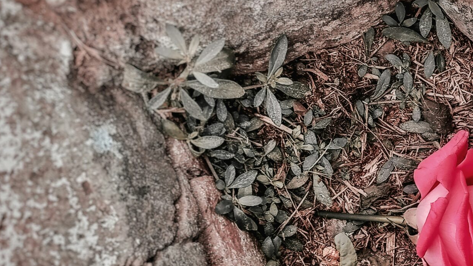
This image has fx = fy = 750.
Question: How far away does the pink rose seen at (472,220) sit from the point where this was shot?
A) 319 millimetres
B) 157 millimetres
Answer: A

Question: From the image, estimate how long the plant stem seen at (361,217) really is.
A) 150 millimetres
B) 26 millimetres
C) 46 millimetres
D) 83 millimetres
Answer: C

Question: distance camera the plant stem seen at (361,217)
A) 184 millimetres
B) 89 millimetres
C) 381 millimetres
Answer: C

